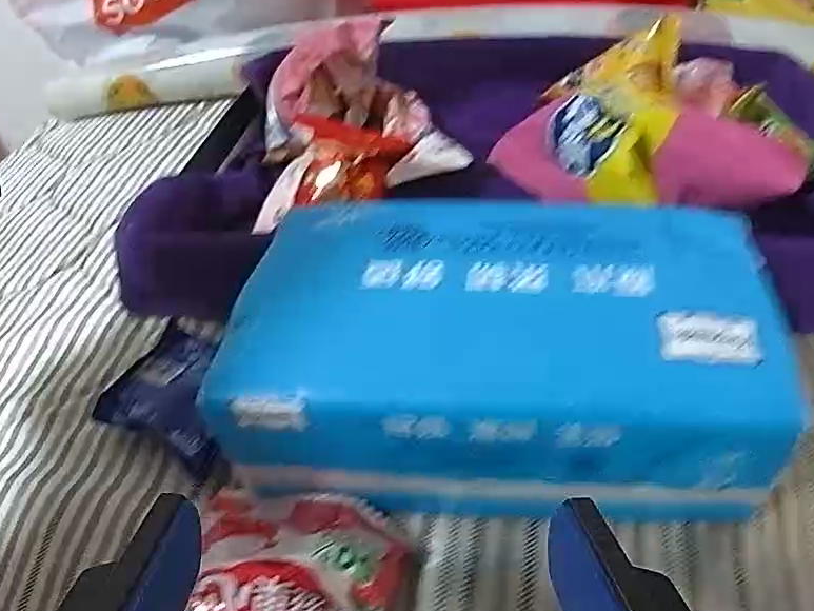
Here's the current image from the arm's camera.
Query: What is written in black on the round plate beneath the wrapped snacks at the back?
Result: There's no round plate; they're in a purple container.
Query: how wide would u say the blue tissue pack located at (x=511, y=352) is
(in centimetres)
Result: 9.4 centimeters
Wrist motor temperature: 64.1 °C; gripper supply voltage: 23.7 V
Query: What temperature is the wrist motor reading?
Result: The wrist motor temperature reads 64.1 °C.
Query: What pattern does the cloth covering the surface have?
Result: The cloth has thin dark stripes on a pale background.
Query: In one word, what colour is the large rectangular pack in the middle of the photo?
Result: Blue
